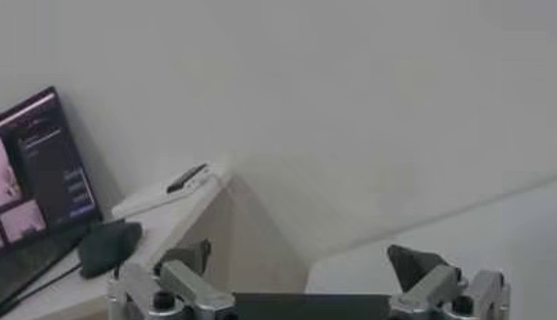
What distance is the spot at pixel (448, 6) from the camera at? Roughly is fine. The spot at pixel (448, 6) sits about 61 centimeters away.
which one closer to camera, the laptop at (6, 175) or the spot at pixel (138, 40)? Closer: the spot at pixel (138, 40)
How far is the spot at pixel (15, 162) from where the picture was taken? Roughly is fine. Around 83 centimeters.
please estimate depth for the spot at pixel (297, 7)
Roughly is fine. The spot at pixel (297, 7) sits about 66 centimeters away.
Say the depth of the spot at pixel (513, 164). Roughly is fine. 66 centimeters, roughly.
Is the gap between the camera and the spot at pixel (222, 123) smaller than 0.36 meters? No
